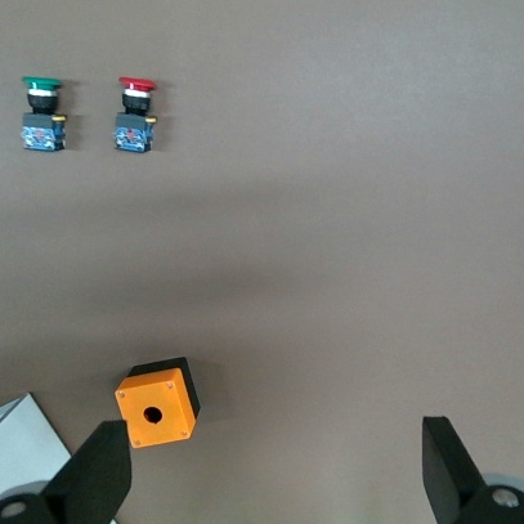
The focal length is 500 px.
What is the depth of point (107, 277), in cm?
60.8
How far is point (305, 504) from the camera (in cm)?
68.5
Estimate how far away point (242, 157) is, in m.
0.578
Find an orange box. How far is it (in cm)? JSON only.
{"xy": [156, 397], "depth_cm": 57.6}
